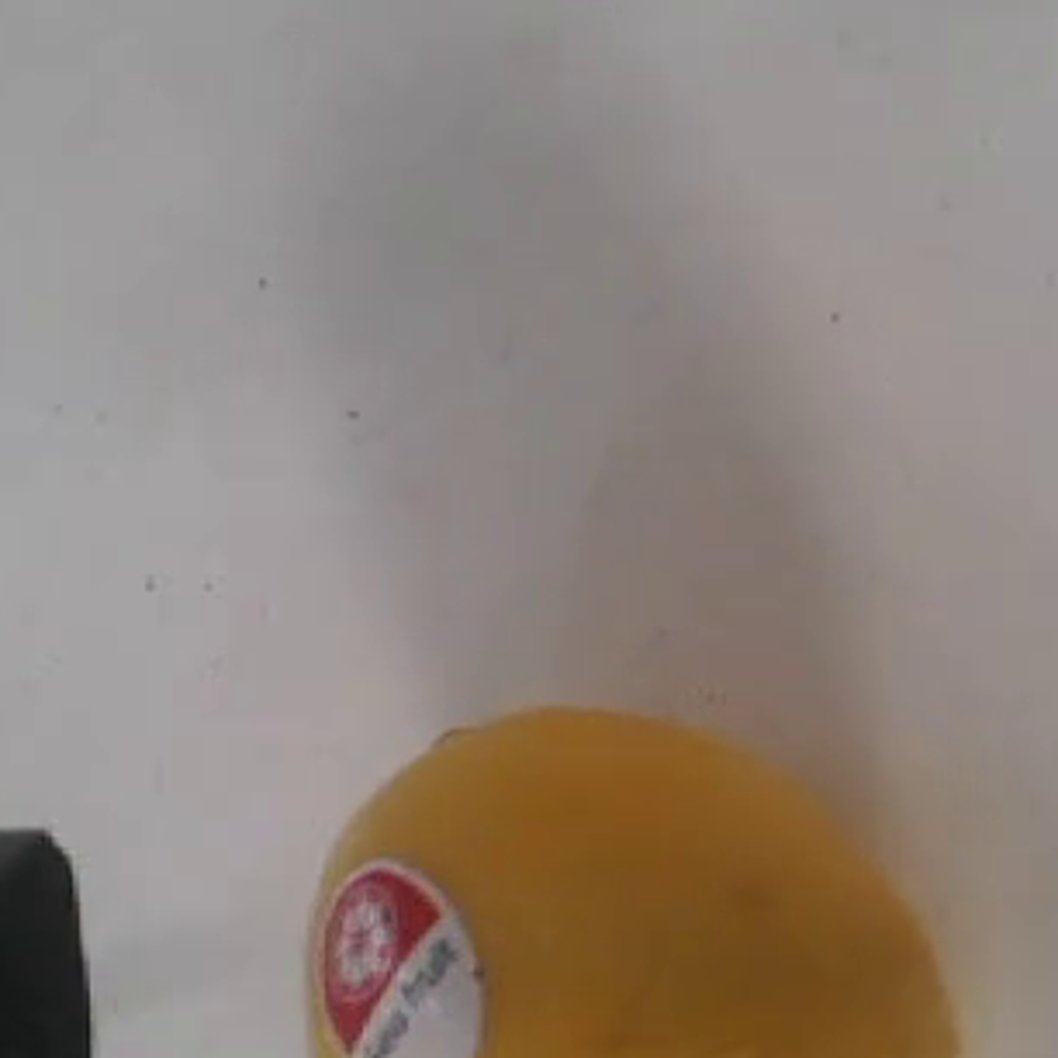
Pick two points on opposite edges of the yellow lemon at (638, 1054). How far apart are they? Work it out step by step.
Actual span ≈ 5.5 cm
Edges: (316, 1054), (959, 1054)
Span in the image = 959 - 316 = 643 px
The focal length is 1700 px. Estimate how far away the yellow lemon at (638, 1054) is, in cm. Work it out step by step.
Distance = focal length × actual span / span in the image = 1700 × 5.5 / 643 = 14.5 cm
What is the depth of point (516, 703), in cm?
20.1
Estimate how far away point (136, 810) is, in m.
0.227
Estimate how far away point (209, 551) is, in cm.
22.5
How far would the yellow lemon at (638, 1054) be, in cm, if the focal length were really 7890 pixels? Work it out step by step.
Distance = focal length × actual span / span in the image = 7890 × 5.5 / 643 = 67.5 cm
